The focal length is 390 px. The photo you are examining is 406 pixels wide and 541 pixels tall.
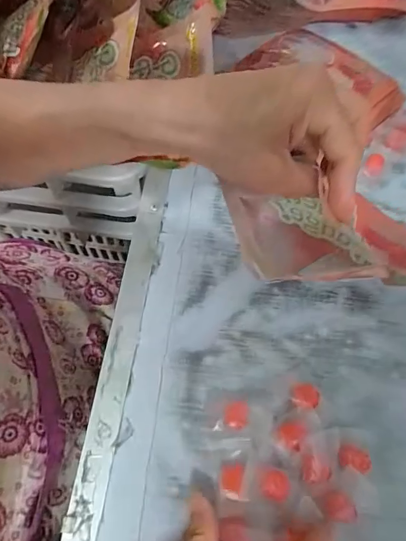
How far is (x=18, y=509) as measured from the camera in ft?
0.897

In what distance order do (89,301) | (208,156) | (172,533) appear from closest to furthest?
(208,156) < (172,533) < (89,301)

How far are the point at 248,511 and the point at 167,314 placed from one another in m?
0.162

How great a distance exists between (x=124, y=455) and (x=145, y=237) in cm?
18.9

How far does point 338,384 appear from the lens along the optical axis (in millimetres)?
327

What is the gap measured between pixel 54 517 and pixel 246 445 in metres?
0.172

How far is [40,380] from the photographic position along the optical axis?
31.1 centimetres

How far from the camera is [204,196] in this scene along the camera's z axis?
402mm

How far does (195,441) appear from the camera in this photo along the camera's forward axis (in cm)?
30.3

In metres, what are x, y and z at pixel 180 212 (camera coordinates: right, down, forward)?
(-0.023, -0.059, 0.395)

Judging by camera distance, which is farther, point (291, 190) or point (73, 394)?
point (73, 394)

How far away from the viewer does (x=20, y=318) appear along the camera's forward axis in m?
0.329

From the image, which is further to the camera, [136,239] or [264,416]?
[136,239]

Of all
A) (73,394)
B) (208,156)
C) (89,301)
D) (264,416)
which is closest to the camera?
(208,156)

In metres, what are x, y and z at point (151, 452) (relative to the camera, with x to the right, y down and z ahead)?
(-0.039, 0.140, 0.300)

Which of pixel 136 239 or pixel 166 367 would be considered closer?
pixel 166 367

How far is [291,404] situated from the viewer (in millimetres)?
310

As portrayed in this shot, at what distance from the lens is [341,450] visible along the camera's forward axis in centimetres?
29.2

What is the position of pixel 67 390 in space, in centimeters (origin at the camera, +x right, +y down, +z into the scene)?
(-11.7, 10.4, 33.7)

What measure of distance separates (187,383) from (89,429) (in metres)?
0.084

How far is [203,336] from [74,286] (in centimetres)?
16.9

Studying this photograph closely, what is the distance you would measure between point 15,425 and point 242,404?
0.170m

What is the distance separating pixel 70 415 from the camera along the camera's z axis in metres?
0.325
